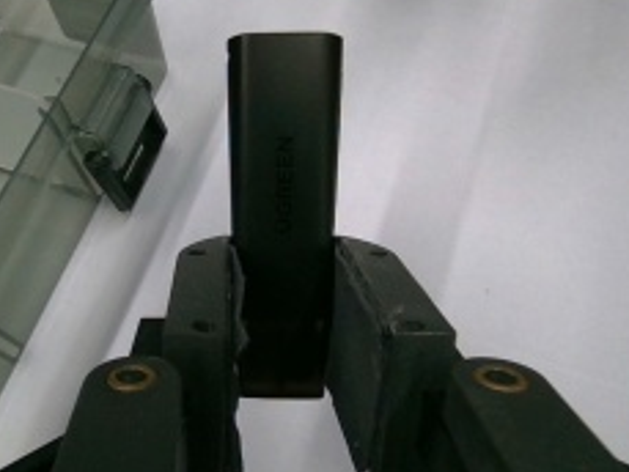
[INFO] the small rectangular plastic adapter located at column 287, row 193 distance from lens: 9 cm
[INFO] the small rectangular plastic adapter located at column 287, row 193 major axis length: 5 cm
